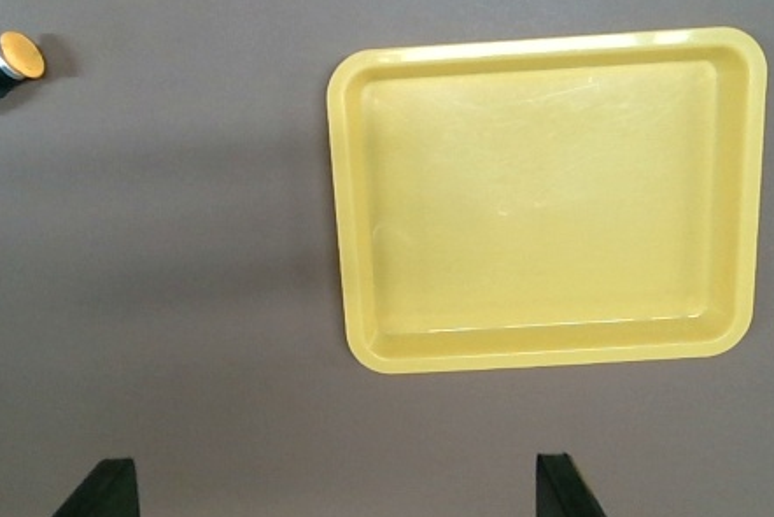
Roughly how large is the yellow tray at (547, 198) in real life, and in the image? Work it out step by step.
True span ≈ 33.7 cm
Edges: (336, 214), (759, 188)
Span in the image = √((759 - 336)² + (214 - 188)²) = 424 px
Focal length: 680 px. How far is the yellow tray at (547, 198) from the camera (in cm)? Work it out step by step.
Distance = focal length × true span / span in the image = 680 × 33.7 / 424 = 54.0 cm
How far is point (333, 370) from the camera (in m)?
0.60
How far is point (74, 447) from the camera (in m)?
0.62
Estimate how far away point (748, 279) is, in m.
0.55
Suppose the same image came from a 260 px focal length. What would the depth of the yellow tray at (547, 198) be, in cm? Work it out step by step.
Distance = focal length × true span / span in the image = 260 × 33.7 / 424 = 20.7 cm
